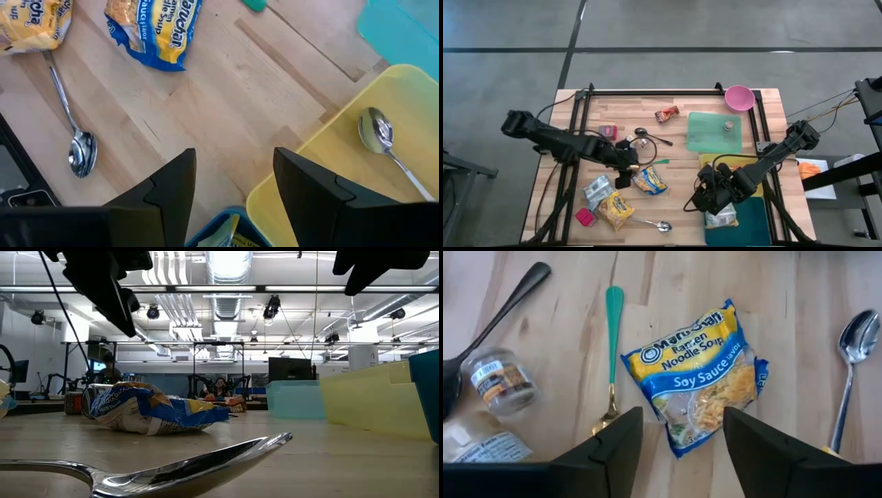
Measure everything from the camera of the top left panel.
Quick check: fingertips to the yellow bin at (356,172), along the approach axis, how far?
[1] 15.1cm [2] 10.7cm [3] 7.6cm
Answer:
[2] 10.7cm
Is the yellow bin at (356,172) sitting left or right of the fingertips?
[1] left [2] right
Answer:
[2] right
